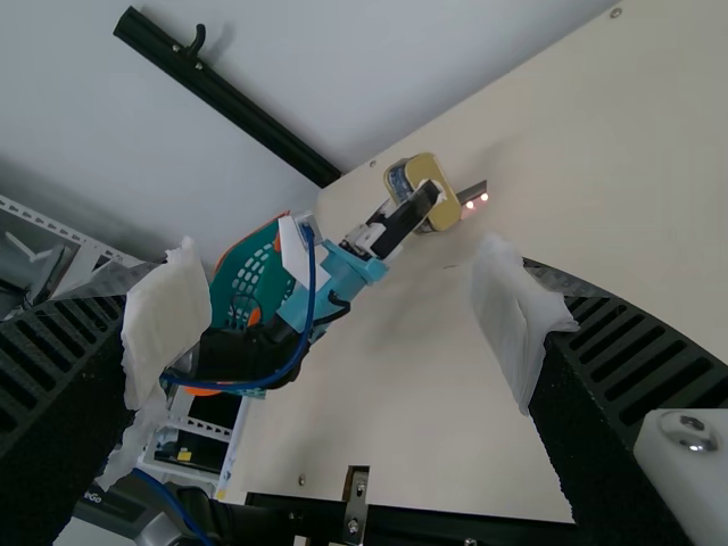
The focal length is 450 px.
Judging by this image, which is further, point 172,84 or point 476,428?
point 172,84

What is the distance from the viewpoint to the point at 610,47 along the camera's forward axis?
54.3cm

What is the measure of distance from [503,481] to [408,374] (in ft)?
0.56

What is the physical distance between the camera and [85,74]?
866mm

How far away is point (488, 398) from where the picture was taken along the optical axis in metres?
0.45

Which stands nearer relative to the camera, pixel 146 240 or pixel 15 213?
pixel 15 213

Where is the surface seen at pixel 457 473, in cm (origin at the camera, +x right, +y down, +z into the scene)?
(9.0, 19.6, 43.4)

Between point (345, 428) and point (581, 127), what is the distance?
0.47 meters

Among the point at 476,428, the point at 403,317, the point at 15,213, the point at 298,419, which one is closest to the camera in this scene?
the point at 476,428

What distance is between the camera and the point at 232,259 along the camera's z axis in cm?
106.3

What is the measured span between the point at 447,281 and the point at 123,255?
1.05 metres

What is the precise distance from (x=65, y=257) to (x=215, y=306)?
550 millimetres

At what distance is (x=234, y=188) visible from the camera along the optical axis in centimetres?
108.9

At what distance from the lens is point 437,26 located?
680 millimetres

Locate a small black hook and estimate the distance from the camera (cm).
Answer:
[197, 44], 74.3 cm

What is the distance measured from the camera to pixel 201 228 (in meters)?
1.26

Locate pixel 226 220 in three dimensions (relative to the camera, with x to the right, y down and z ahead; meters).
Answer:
(-0.374, -0.143, 1.209)

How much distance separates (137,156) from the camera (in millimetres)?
1046
